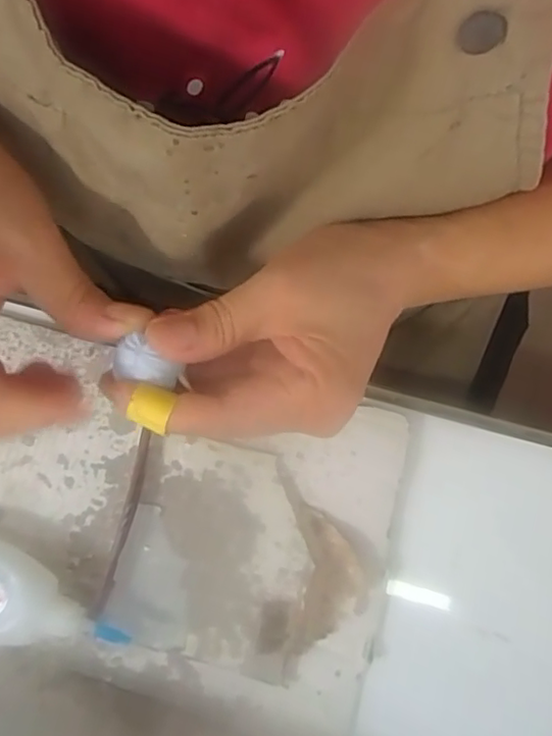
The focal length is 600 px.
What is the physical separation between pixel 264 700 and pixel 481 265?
22.2 centimetres

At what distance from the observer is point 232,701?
297mm

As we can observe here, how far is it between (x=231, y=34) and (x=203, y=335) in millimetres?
104

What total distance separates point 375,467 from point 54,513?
0.532ft

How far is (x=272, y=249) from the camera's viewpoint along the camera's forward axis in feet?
0.862

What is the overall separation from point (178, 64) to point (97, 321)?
98 millimetres

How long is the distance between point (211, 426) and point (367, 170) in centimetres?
10.8

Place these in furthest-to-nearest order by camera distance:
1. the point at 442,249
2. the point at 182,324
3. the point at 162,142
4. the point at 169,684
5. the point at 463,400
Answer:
the point at 463,400, the point at 169,684, the point at 442,249, the point at 182,324, the point at 162,142

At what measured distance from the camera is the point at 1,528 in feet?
0.999

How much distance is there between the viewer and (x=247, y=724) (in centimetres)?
29.2

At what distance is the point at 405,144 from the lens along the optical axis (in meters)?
0.205

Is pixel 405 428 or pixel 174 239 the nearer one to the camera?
pixel 174 239

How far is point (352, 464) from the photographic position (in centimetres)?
30.5

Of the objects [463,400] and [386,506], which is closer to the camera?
[386,506]

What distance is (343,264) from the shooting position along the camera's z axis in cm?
22.1

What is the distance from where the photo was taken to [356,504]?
11.93 inches

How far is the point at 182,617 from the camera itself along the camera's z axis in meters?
0.299

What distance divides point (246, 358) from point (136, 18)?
5.15 inches

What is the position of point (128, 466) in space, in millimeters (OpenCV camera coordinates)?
(-75, 49, 307)

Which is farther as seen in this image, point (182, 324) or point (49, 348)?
point (49, 348)

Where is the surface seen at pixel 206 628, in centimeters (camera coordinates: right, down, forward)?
(-3.3, 12.3, 29.8)

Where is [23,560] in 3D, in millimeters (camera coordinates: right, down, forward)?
(-117, 89, 284)

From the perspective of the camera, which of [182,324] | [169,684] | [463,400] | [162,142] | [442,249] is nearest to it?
[162,142]
